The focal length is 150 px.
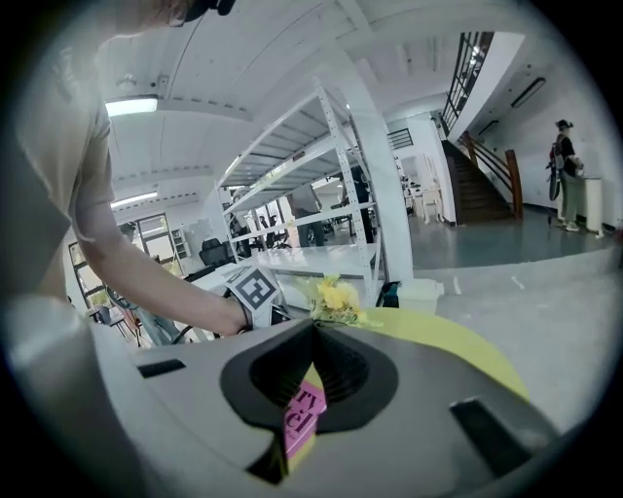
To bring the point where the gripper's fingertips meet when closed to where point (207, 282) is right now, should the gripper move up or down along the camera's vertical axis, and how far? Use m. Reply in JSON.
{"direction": "down", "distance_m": 0.260}

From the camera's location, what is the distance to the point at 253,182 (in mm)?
2268

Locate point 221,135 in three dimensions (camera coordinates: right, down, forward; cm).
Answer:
(-162.3, -193.7, 200.0)

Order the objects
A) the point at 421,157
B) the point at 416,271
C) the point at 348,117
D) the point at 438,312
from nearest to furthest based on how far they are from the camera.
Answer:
the point at 438,312 → the point at 348,117 → the point at 416,271 → the point at 421,157

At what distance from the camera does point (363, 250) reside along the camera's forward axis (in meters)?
0.901

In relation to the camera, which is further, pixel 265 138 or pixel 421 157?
pixel 421 157

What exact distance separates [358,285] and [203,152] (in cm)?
360.7

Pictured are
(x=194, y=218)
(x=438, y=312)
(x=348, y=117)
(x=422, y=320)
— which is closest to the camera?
(x=422, y=320)

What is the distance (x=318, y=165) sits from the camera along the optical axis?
1158 mm

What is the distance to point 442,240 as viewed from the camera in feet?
5.808

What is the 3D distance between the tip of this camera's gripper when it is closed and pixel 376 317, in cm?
37.7

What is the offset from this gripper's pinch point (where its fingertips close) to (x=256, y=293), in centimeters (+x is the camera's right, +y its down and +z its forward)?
(-8.9, 3.0, 12.7)

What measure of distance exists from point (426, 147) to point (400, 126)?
12.679 ft

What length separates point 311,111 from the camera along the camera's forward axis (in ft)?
3.039

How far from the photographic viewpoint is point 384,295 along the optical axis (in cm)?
120.9

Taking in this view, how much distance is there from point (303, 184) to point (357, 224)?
1.110 meters

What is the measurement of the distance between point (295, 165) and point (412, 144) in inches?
264.90

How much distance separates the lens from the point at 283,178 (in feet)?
4.055

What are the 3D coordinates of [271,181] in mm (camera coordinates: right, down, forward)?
(-369, -559, 1216)

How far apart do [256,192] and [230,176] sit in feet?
2.311

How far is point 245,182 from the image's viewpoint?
2134mm

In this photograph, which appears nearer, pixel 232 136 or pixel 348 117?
pixel 348 117

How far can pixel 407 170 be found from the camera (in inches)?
196.31

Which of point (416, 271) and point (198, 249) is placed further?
point (198, 249)

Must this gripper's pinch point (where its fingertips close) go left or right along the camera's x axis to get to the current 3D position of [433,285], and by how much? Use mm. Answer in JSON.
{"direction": "right", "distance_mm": 852}

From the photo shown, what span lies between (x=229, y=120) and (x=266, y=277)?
8.275 ft

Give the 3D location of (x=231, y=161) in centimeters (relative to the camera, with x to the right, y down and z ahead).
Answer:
(-178.2, -180.5, 271.9)
